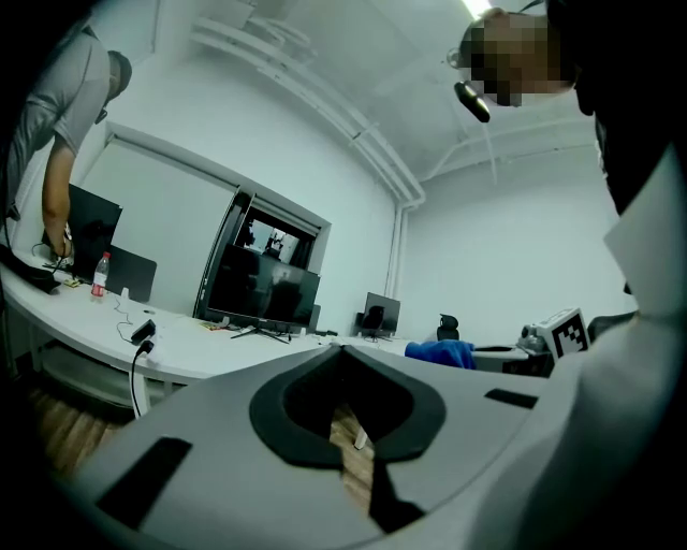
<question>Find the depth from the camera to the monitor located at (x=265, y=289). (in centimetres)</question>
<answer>Somewhere near 86.5 cm.</answer>
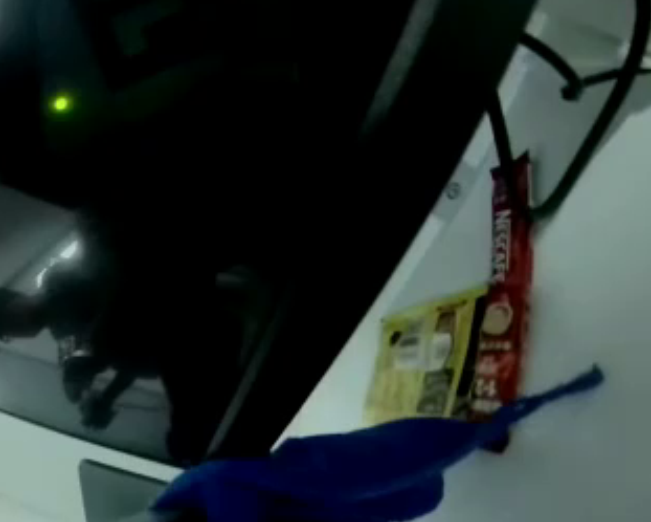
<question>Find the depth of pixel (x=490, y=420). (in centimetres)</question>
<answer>Somewhere near 13.1 cm.</answer>
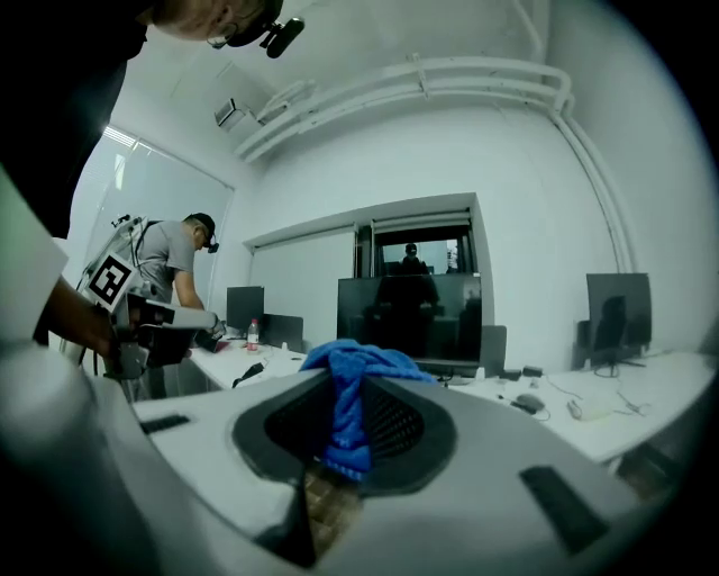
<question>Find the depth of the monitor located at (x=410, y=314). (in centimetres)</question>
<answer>Somewhere near 65.9 cm.</answer>
